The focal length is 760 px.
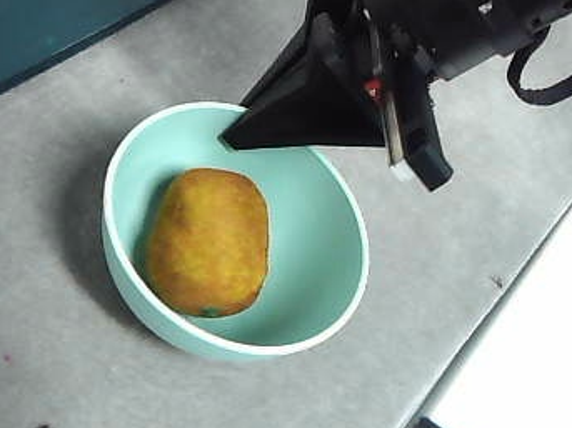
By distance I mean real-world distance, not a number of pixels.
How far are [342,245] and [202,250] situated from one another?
0.07 metres

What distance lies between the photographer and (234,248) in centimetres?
32.0

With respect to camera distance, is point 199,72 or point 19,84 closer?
point 19,84

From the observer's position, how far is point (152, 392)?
323mm

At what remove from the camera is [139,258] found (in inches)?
13.44

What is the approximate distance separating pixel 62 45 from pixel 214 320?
0.16 meters

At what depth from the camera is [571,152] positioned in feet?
1.76

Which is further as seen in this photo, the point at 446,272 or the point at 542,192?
the point at 542,192

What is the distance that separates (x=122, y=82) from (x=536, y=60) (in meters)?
0.32

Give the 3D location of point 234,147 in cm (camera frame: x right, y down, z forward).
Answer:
(-2.5, -3.2, 36.0)

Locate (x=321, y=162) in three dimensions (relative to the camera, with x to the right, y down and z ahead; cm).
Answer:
(1.6, -2.4, 35.8)

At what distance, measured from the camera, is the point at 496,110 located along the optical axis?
523mm

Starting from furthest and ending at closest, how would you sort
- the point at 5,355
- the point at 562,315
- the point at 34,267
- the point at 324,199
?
1. the point at 562,315
2. the point at 324,199
3. the point at 34,267
4. the point at 5,355

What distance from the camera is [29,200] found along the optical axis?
0.34 m

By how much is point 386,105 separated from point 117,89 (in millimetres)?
154

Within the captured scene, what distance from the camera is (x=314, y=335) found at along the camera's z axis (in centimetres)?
31.2

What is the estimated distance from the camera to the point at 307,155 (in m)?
0.36

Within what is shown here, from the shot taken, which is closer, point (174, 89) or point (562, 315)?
point (174, 89)

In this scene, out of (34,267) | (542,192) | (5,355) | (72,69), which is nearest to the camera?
(5,355)

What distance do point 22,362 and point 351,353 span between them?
0.16 meters

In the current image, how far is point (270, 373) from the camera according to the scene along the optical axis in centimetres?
35.5

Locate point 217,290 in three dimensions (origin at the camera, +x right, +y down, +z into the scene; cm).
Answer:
(-2.9, 3.2, 31.7)
